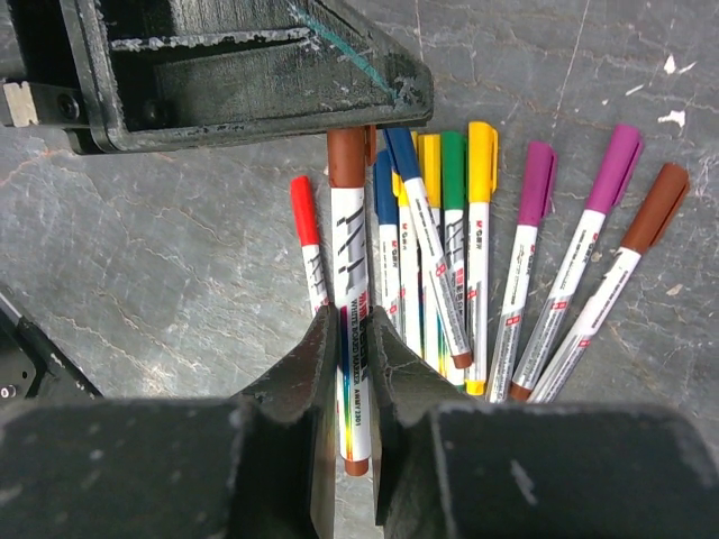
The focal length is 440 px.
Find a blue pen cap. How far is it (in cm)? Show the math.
Position in the image: (385, 202)
Edges: (380, 152), (388, 223)
Span in the image = sqrt((388 - 380)^2 + (223 - 152)^2) = 71 px
Physical span ≈ 4.0 cm
Distance from the camera = focal length * physical span / span in the image = 440 * 4.0 / 71 = 24.8 cm
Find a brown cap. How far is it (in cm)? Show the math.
Position in the image: (670, 188)
Edges: (635, 250), (681, 168)
Span in the image = sqrt((681 - 635)^2 + (250 - 168)^2) = 94 px
Physical span ≈ 4.0 cm
Distance from the camera = focal length * physical span / span in the image = 440 * 4.0 / 94 = 18.7 cm
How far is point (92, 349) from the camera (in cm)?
33.6
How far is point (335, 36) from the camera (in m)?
0.11
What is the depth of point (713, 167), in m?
0.20
